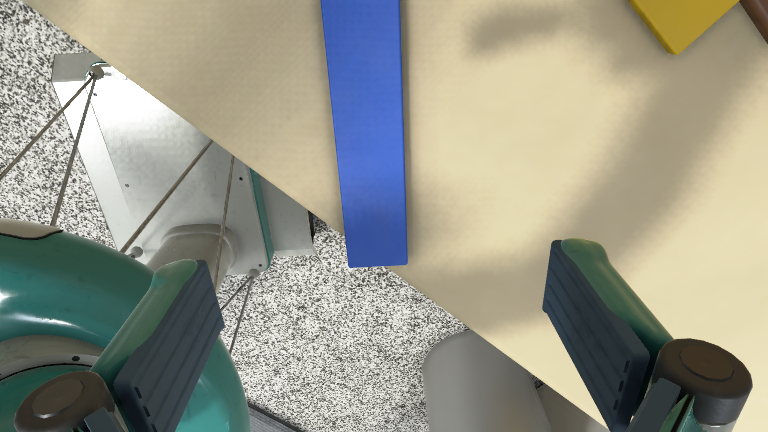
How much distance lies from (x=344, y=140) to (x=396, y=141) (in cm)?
3.7

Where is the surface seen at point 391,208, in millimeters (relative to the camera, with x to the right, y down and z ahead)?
(6, -6, 357)

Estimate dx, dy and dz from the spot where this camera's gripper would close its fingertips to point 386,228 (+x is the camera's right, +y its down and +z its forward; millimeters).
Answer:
(3, -10, 230)

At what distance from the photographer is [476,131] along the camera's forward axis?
1.119ft

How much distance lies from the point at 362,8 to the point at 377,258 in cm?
18.9

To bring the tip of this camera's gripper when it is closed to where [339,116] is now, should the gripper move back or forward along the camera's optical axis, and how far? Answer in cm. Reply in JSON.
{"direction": "forward", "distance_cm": 18.7}

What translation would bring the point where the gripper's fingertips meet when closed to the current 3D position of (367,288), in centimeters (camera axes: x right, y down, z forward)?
(-5.1, 21.0, 131.5)

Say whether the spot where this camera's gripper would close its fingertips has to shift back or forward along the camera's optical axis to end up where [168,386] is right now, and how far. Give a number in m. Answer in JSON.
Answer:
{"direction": "back", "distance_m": 0.029}

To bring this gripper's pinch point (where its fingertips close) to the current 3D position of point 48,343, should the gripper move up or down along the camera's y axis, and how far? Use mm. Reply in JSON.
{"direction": "down", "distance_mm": 89}

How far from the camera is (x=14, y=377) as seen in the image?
37.0 cm

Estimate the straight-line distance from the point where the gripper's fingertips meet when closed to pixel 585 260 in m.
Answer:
0.056

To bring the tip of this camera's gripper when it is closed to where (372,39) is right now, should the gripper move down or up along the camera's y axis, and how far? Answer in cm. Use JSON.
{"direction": "up", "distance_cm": 13.4}

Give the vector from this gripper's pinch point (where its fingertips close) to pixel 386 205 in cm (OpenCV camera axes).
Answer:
(0.3, -2.8, 22.0)

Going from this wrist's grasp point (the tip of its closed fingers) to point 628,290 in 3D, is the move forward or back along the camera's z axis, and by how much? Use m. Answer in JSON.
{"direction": "back", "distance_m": 0.027}

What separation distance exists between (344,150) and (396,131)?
0.040m

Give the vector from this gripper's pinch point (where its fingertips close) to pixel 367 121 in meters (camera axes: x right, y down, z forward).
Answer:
(-0.011, -0.086, 0.189)

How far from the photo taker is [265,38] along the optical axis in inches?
12.11

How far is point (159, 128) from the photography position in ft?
3.179

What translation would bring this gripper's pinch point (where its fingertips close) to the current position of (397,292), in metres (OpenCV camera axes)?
(0.044, 0.224, 1.325)

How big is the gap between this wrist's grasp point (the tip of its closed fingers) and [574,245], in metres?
0.055
